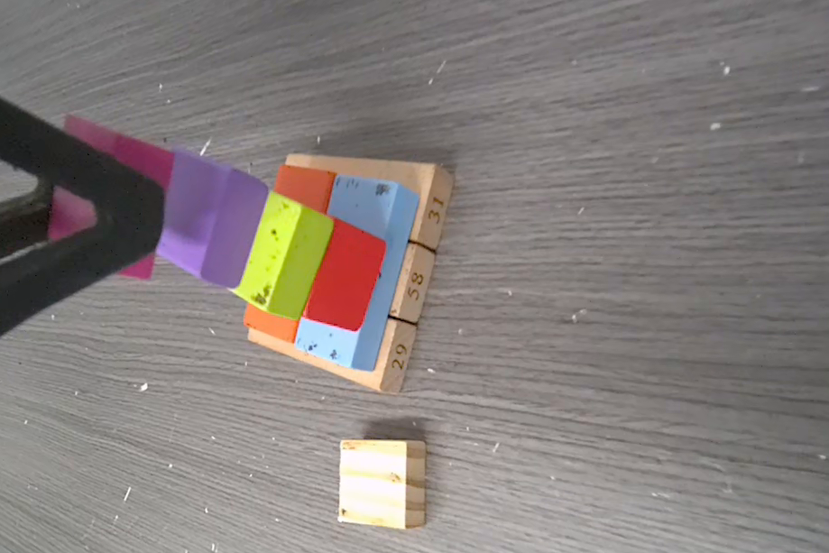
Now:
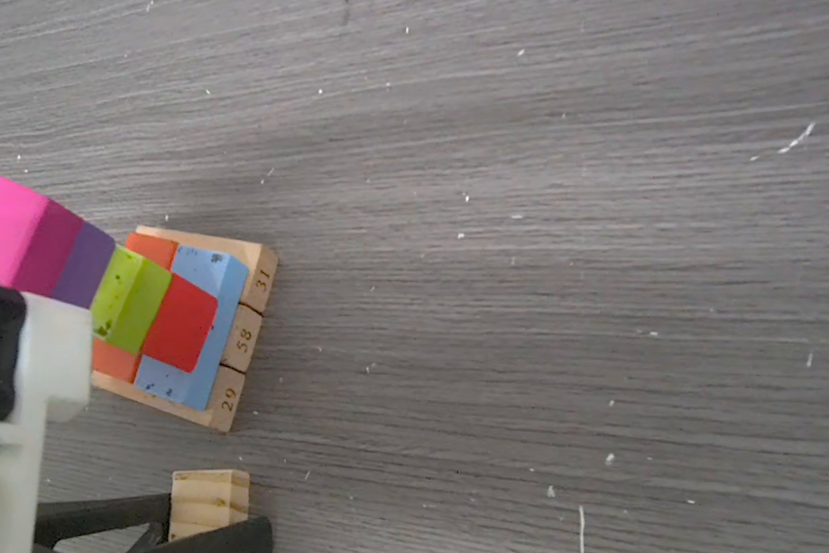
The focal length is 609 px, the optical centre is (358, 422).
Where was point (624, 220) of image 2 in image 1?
out of view
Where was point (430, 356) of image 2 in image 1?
[664, 299]
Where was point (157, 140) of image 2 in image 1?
[304, 45]
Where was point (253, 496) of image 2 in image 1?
[429, 469]
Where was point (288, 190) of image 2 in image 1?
[464, 89]
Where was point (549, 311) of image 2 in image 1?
out of view
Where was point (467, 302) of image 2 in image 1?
[722, 222]
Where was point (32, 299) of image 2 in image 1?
moved
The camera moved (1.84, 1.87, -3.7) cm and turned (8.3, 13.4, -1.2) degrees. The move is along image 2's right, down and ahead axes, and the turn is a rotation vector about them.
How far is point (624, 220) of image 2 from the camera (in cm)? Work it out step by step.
Same point in image 1: out of view, so can't triangulate
Estimated depth: about 21.2 cm
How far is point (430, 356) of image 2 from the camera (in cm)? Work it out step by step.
Same point in image 1: (664, 299)
Lens distortion: small
Without the rotation = (664, 299) rotated by (-8.3, -13.4, 1.2) degrees = (499, 400)
Parallax in x = 499 - 430 = 69 px
Pixels from centre = 499 - 358 = 141 px
Depth = (focal length * move right - pixels from centre * move ahead) / parallax = (609 * 1.84 - 141 * (-3.7)) / 69 = (1120.56 - (-521.7)) / 69 = 1642.26 / 69 = 23.8 cm
